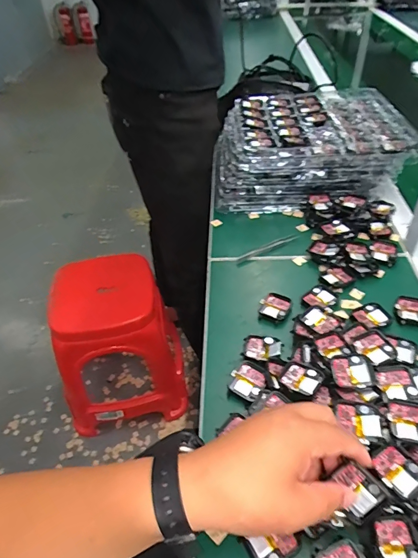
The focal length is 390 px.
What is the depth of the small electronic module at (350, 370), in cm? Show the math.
Edges: (331, 372), (373, 372)
Real size: about 4.4 cm
Apparent size = 373 - 331 = 42 px
Distance from the camera = focal length * real size / apparent size = 390 * 4.4 / 42 = 40.9 cm
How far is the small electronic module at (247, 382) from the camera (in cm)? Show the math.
Edges: (231, 371), (263, 390)
Real size: about 4.1 cm
Apparent size = sqrt((263 - 231)^2 + (390 - 371)^2) = 37 px
Distance from the camera = focal length * real size / apparent size = 390 * 4.1 / 37 = 43.2 cm
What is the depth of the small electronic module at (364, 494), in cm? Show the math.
Edges: (337, 467), (376, 508)
Real size: about 4.5 cm
Apparent size = sqrt((376 - 337)^2 + (508 - 467)^2) = 57 px
Distance from the camera = focal length * real size / apparent size = 390 * 4.5 / 57 = 30.8 cm
